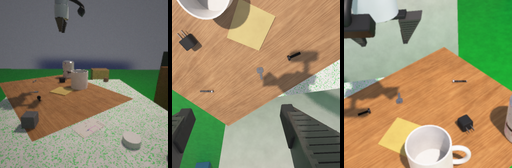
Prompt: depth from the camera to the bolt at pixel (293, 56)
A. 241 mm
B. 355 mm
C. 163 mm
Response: B. 355 mm

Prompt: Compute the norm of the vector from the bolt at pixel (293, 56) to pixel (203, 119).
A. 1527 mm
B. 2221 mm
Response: A. 1527 mm

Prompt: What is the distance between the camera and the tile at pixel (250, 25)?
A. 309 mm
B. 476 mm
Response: A. 309 mm

